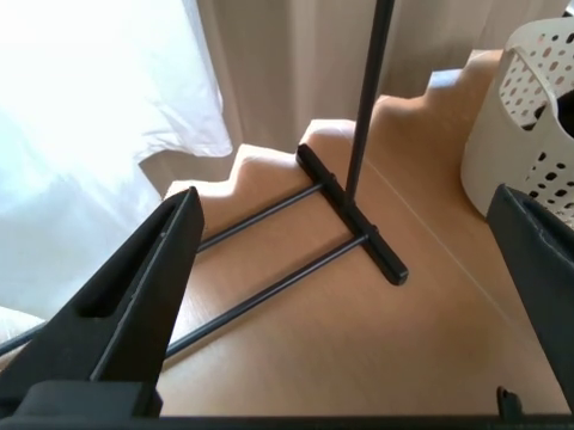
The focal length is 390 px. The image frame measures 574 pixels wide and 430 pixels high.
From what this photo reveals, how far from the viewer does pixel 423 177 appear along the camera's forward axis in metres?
0.944

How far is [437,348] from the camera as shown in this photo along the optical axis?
0.736 metres

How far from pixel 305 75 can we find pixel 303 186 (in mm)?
258

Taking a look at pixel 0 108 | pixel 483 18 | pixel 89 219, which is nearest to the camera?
pixel 0 108

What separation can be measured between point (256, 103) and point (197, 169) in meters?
0.191

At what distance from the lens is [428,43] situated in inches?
35.56

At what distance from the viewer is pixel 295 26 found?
2.260 feet

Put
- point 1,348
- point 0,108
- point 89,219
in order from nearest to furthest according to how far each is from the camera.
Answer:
point 0,108, point 89,219, point 1,348

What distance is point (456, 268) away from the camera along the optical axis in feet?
2.682

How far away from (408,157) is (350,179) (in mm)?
285

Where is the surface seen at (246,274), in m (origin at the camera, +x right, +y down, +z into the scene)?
(-0.080, 0.125, 0.835)

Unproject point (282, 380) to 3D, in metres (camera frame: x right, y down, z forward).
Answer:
(-0.005, 0.309, 0.727)

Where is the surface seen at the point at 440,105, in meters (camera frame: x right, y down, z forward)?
(0.440, -0.312, 1.073)

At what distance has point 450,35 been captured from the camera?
95.4cm

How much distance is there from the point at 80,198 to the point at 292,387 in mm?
554

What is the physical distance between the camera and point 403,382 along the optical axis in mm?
709

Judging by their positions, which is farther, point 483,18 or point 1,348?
point 483,18

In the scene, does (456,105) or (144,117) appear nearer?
(144,117)

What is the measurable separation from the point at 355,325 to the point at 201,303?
31.4 cm

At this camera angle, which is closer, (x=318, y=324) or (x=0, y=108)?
(x=0, y=108)

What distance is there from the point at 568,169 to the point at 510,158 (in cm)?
10.6

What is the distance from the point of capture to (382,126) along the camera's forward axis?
103.8 cm

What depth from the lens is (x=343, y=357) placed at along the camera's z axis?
73.9 centimetres
